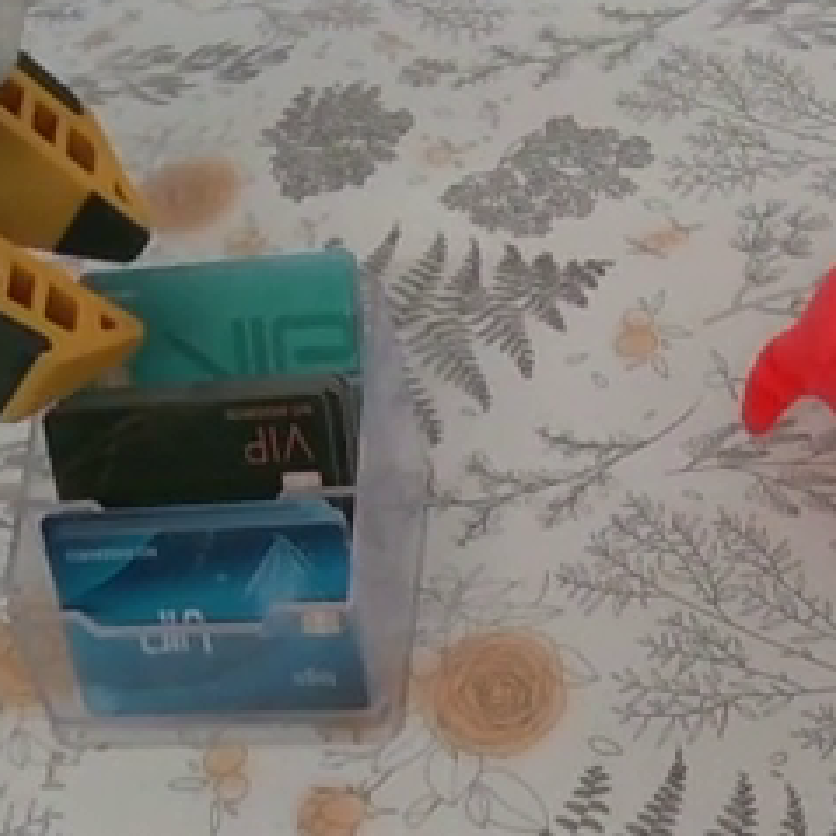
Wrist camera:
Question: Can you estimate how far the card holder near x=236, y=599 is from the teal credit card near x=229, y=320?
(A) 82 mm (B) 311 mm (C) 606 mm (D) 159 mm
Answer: (A) 82 mm

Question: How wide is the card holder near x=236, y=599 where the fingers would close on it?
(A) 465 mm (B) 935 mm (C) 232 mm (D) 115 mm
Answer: (D) 115 mm

